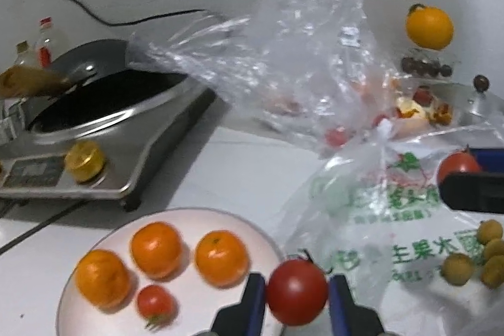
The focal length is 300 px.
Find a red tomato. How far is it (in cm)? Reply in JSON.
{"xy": [297, 292], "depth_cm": 11.3}
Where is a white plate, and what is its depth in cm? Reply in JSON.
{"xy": [73, 324], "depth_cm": 16.5}
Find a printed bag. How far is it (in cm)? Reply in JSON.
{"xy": [375, 226], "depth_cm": 27.7}
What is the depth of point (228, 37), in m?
0.43
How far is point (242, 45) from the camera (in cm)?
41.9
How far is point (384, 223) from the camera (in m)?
0.28
